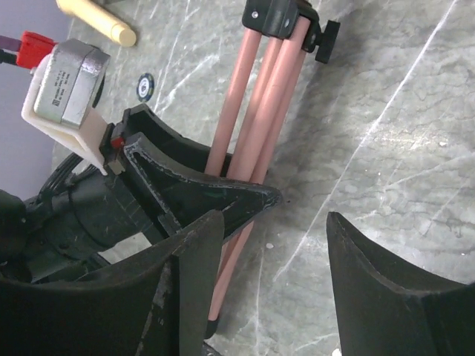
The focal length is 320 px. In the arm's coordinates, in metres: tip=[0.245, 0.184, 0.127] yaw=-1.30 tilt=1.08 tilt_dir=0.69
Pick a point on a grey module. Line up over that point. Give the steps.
Grey module: at (65, 70)
Where the gripper would land: (374, 209)
Gap right in the picture ~ -0.099 m
Gap up in the picture ~ 0.077 m
Picture right, in the arm's axes = (cos(yaw), sin(yaw)) = (cos(-1.30), sin(-1.30)) = (0.267, -0.964)
Picture up, in the arm's axes = (-sin(yaw), cos(yaw)) = (0.964, 0.267)
Move = gap right * picture right + gap up * picture up = -0.099 * (0.267, -0.964) + 0.077 * (0.964, 0.267) = (0.048, 0.116) m
New position = tip + move = (0.245, 0.184) + (0.048, 0.116) = (0.293, 0.300) m
Distance to move = sqrt(0.048**2 + 0.116**2) = 0.126 m
Lined up before the move (within 0.02 m)? 0.126 >= 0.02, so no
